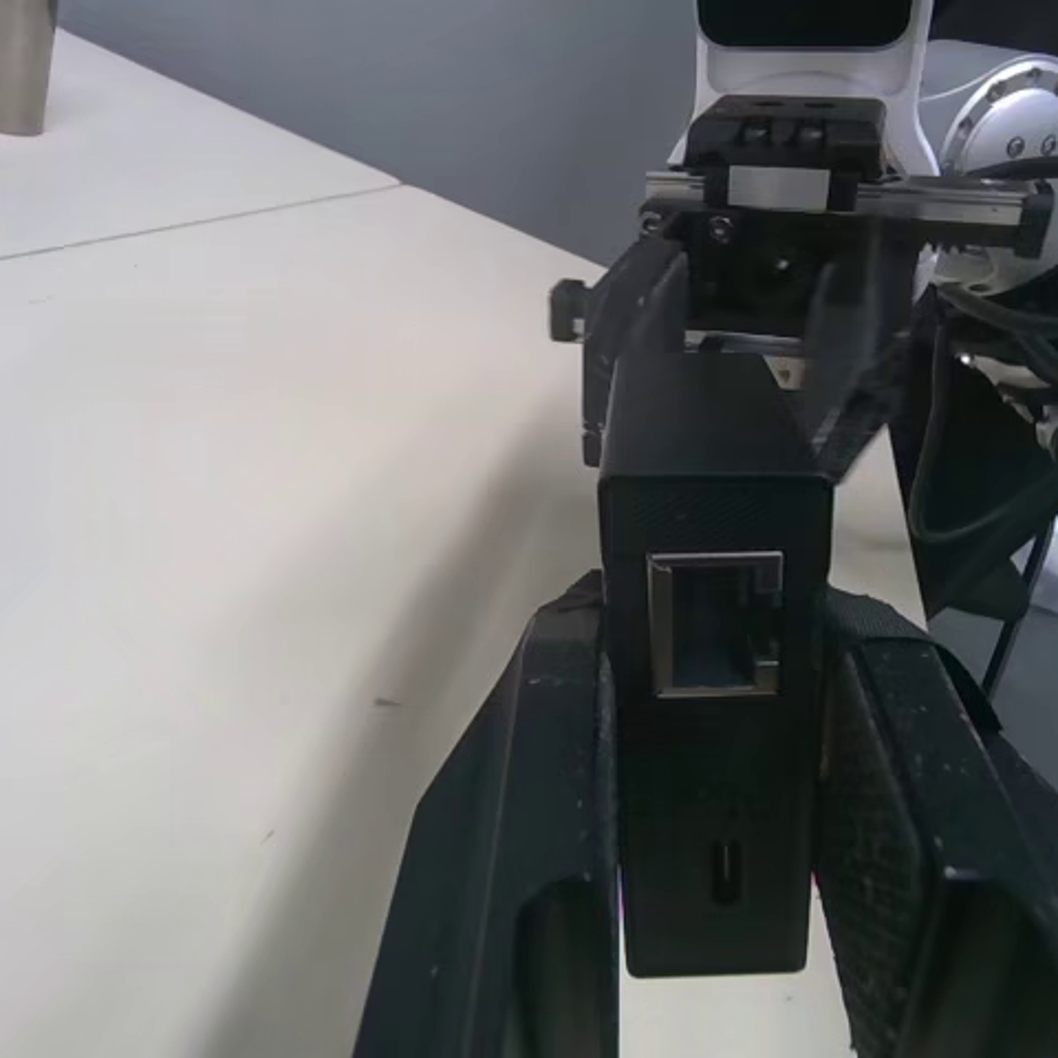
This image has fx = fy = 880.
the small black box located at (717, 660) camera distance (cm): 7.8
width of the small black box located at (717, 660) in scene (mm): 18
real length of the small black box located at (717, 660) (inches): 2.8
